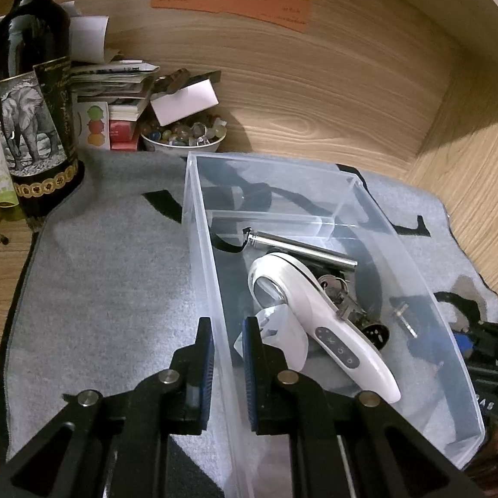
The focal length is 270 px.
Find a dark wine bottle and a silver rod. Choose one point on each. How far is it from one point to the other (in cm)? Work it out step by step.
Dark wine bottle: pixel (34, 102), depth ~ 12.5 cm
Silver rod: pixel (260, 240), depth ~ 22.9 cm
Difference in the image plane ~ 19.1 cm
Depth difference = 22.9 - 12.5 = 10.4 cm
Straight-line distance = sqrt(difference in the image plane**2 + depth difference**2) = sqrt(19.1**2 + 10.4**2) = 21.7 cm
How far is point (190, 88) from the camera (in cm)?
25.0
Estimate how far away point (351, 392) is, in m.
0.17
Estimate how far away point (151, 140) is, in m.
0.27
